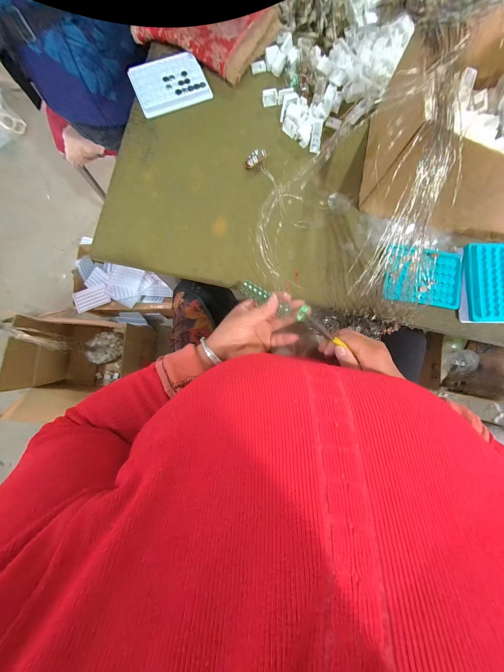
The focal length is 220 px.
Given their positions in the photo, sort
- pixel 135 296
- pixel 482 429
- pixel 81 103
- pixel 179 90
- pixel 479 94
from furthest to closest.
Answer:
pixel 135 296 > pixel 81 103 > pixel 179 90 > pixel 479 94 > pixel 482 429

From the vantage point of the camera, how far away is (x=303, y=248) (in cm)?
38.4

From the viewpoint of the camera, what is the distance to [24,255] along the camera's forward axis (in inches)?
42.65

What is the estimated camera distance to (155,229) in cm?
37.3

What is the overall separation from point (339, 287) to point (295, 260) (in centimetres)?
8.8

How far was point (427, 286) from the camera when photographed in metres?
0.372

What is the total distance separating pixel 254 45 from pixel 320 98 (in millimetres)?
153

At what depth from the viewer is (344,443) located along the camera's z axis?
0.540ft

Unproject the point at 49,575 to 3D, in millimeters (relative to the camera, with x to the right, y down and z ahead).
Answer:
(-106, 125, 115)

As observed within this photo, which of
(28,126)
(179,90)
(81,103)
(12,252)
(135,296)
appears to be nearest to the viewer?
(179,90)

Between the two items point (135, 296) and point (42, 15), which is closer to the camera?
point (42, 15)

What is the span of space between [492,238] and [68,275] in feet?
5.153

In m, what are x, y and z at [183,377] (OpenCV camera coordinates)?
(-0.091, 0.055, 0.291)

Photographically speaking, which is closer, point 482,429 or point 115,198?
point 482,429

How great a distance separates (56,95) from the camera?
0.540m

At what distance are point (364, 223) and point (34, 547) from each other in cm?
52.5

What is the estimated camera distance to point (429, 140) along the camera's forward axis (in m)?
0.249

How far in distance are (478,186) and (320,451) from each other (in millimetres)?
405

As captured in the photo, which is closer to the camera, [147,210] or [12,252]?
[147,210]

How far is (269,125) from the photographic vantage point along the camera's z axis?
1.340 feet

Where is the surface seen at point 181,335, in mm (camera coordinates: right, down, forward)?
(-156, -1, 489)

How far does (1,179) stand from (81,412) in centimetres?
172.8

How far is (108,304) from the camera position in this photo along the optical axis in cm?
94.5
